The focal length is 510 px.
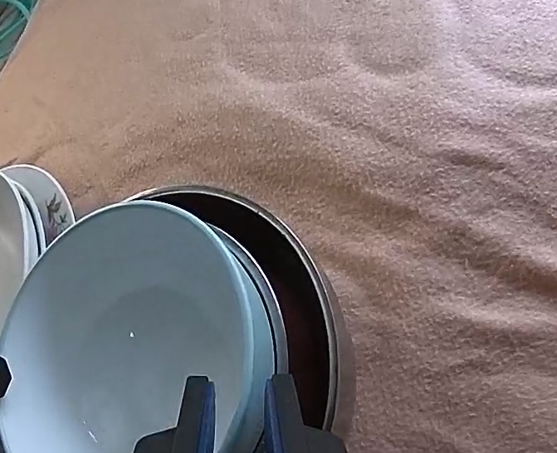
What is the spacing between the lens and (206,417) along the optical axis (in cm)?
10.0

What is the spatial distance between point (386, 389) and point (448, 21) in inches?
7.43

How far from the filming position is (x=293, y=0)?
0.303 meters

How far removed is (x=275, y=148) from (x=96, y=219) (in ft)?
0.384

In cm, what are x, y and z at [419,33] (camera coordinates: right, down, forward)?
(7.6, -10.3, 25.3)

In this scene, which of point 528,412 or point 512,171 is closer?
point 528,412

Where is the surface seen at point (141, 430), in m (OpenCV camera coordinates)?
(-0.046, 0.070, 0.162)

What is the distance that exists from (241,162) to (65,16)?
29.1 centimetres

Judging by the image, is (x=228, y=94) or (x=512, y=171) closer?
(x=512, y=171)

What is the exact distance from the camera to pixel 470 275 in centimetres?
20.2

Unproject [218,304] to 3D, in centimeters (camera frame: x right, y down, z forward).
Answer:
(-1.8, 2.3, 15.1)

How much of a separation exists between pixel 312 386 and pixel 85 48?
356mm

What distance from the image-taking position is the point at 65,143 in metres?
0.349

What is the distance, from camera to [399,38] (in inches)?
10.14

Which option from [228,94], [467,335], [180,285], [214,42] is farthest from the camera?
[214,42]

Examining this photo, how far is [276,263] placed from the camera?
0.164m

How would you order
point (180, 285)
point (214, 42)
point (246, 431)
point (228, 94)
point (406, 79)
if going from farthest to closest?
point (214, 42), point (228, 94), point (406, 79), point (180, 285), point (246, 431)

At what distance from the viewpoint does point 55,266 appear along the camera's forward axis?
178 millimetres

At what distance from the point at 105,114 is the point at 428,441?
28.8 cm

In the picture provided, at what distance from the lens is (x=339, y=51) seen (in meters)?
0.272

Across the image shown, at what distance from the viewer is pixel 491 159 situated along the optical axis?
21.2cm

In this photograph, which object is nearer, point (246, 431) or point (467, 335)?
point (246, 431)

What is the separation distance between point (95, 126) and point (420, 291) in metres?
0.248
